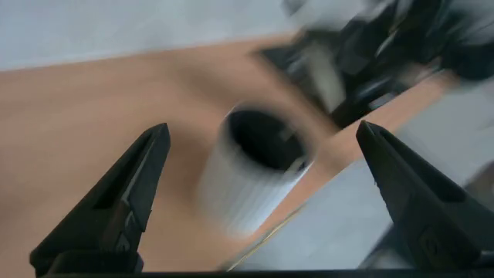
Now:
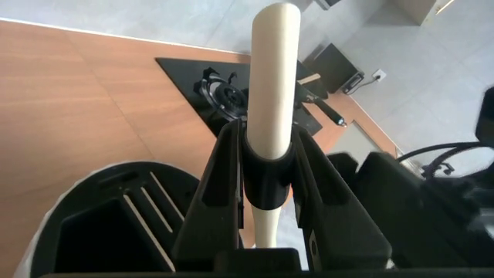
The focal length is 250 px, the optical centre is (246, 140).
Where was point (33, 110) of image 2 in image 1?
[192, 98]
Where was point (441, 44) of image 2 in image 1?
out of view
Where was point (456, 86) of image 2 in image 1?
out of view
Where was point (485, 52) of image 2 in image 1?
out of view
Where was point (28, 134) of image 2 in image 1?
[193, 111]
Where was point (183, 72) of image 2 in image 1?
[273, 58]
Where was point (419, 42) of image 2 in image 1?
out of view
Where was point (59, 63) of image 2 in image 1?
[198, 69]
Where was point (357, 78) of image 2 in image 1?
[470, 21]
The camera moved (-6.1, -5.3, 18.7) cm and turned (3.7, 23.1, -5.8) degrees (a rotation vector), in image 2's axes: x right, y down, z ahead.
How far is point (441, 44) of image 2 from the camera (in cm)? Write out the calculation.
Match in image 1: out of view, so can't triangulate
Depth ≈ 159.4 cm
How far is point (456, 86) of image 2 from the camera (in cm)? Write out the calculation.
Match in image 1: out of view, so can't triangulate
Depth ≈ 159.9 cm
